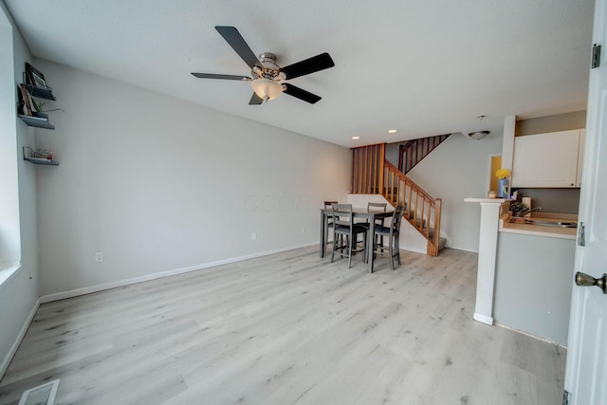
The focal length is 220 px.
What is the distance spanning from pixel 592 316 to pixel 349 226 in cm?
295

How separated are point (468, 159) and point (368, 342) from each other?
4.58 metres

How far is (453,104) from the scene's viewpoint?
2.92m

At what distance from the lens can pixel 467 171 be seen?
4.69 meters

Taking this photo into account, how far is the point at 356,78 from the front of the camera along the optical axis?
231 centimetres

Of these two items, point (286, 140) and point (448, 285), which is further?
point (286, 140)

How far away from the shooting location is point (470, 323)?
204 centimetres

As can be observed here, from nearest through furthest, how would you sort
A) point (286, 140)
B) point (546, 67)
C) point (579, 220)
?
point (579, 220)
point (546, 67)
point (286, 140)

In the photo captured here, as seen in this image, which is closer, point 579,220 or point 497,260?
point 579,220

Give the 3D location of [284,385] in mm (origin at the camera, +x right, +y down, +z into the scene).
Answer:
(-117, 1105, 1356)

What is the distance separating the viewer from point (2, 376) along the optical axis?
4.52ft

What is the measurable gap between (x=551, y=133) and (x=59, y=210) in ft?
18.8

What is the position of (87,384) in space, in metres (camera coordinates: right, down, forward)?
(-1.29, 1.09, 1.34)

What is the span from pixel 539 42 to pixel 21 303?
14.7ft

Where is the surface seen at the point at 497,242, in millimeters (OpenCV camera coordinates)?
(1758, 361, 2037)

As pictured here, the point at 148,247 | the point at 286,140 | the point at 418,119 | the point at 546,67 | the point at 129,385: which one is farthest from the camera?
the point at 286,140

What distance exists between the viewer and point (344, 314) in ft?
7.07

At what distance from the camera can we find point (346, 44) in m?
1.79

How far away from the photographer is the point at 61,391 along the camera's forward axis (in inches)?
50.9

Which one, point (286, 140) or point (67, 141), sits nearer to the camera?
point (67, 141)

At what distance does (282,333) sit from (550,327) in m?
2.16

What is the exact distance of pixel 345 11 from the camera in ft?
4.83

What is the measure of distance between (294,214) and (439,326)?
3117 millimetres
